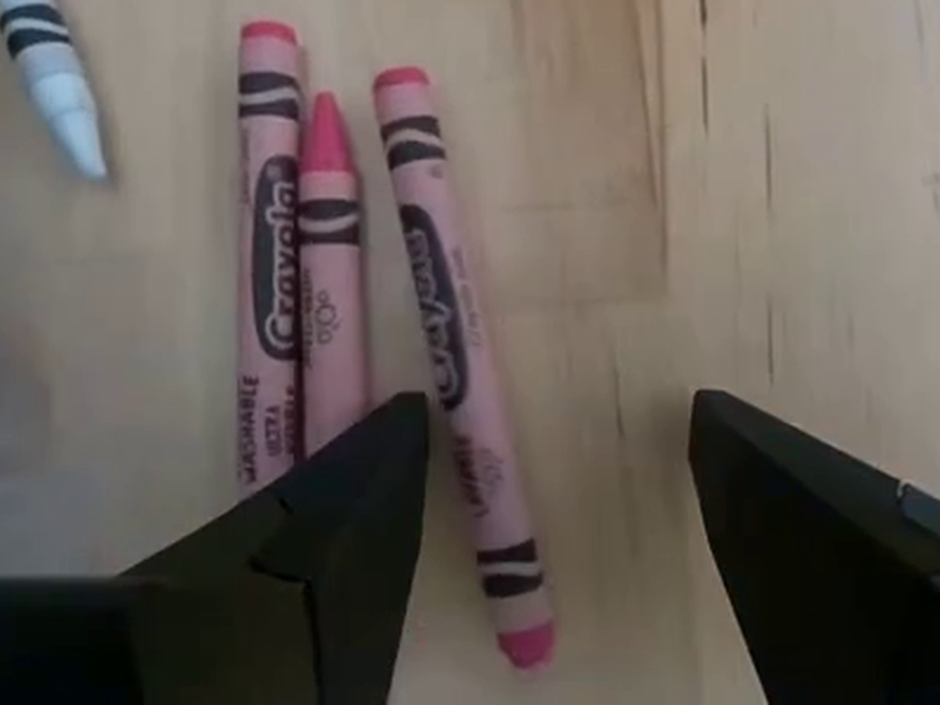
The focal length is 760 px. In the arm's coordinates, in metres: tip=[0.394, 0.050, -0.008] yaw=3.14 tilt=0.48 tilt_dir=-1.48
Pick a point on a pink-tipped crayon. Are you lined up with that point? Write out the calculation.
Pink-tipped crayon: at (337, 367)
Spot straight below the gripper: (567, 417)
Offset right in the picture ≈ -0.032 m
Offset up in the picture ≈ 0.007 m
Picture right, in the arm's axes = (cos(yaw), sin(yaw)) = (cos(3.14), sin(3.14)) = (-1.000, 0.002)
Picture up, in the arm's axes = (-sin(yaw), cos(yaw)) = (-0.002, -1.000)
Move = offset right * picture right + offset up * picture up = -0.032 * (-1.000, 0.002) + 0.007 * (-0.002, -1.000) = (0.032, -0.007) m
New position = tip + move = (0.394, 0.050) + (0.032, -0.007) = (0.426, 0.043) m
Length of the move = sqrt(0.032^2 + (-0.007)^2) = 0.033 m
Lined up (within 0.02 m)? 0.033 >= 0.02, so no
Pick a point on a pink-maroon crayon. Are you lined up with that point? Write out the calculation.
Pink-maroon crayon: at (466, 377)
Spot straight below the gripper: (567, 417)
Offset right in the picture ≈ -0.014 m
Offset up in the picture ≈ 0.006 m
Picture right, in the arm's axes = (cos(yaw), sin(yaw)) = (cos(3.14), sin(3.14)) = (-1.000, 0.002)
Picture up, in the arm's axes = (-sin(yaw), cos(yaw)) = (-0.002, -1.000)
Move = offset right * picture right + offset up * picture up = -0.014 * (-1.000, 0.002) + 0.006 * (-0.002, -1.000) = (0.014, -0.006) m
New position = tip + move = (0.394, 0.050) + (0.014, -0.006) = (0.408, 0.044) m
Length of the move = sqrt(0.014^2 + (-0.006)^2) = 0.015 m
Lined up (within 0.02 m)? 0.015 < 0.02, so yes
